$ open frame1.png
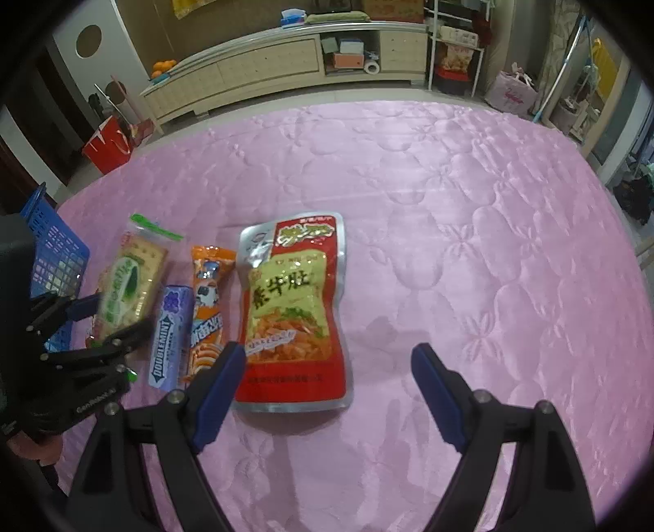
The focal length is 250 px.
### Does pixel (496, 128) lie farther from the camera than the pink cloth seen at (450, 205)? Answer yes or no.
yes

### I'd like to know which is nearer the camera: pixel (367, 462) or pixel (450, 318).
Looks like pixel (367, 462).

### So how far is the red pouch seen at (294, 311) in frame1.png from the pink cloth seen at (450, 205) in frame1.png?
Straight line: 15.0 cm.

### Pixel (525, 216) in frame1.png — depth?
Close to 17.1 cm.

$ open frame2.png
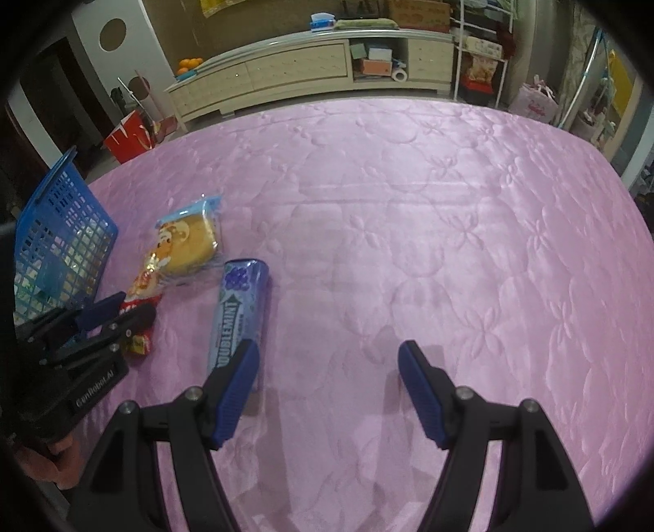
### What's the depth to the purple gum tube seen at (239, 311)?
The camera is 13.3 cm from the purple gum tube seen at (239, 311).

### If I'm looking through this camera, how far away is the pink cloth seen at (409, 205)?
The pink cloth seen at (409, 205) sits about 17.4 cm away.

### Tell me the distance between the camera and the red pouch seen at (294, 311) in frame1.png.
Around 14.2 cm.

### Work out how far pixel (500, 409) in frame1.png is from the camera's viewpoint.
Looks like 5.9 cm.

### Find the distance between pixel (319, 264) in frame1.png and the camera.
Its depth is about 15.7 cm.

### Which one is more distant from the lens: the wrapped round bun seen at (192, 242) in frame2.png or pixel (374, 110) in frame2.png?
That's pixel (374, 110) in frame2.png.

